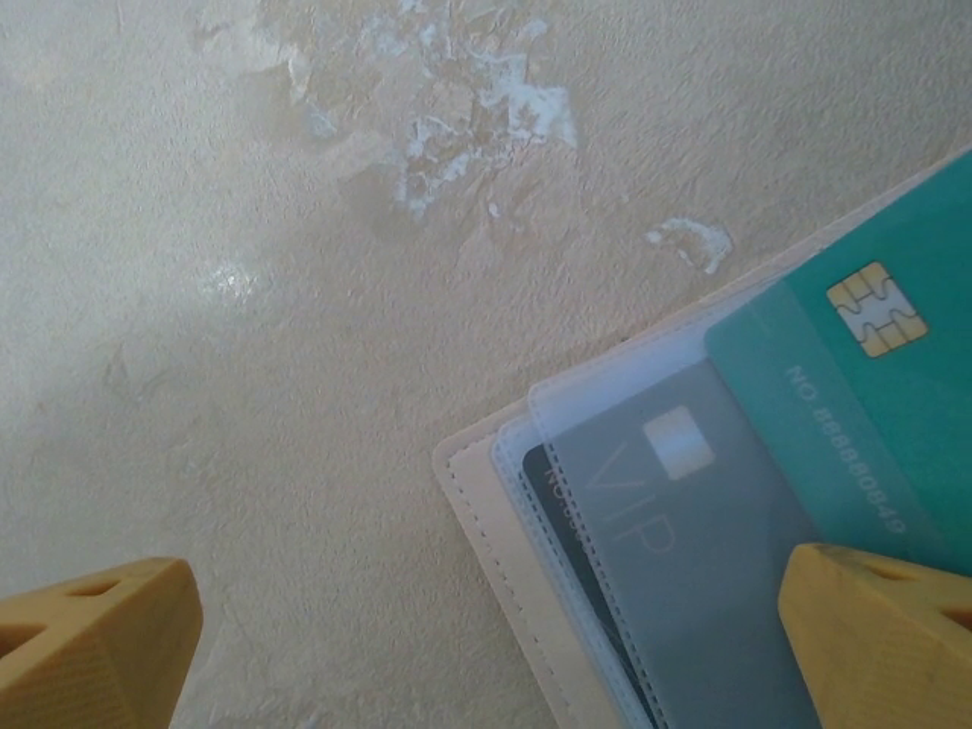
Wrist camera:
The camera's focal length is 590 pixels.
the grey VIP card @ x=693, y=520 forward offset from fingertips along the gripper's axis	0.011 m
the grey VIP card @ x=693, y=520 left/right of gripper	Right
